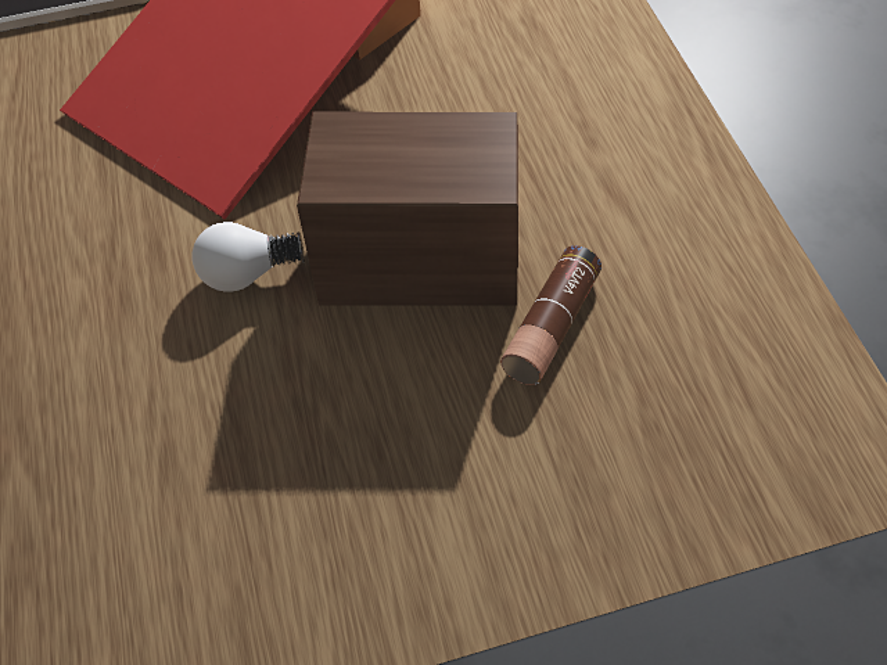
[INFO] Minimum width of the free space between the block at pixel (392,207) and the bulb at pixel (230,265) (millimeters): 6 mm
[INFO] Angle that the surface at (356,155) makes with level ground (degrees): 0°
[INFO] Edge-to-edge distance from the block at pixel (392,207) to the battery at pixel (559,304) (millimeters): 9 mm
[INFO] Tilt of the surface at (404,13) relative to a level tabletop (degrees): 90°
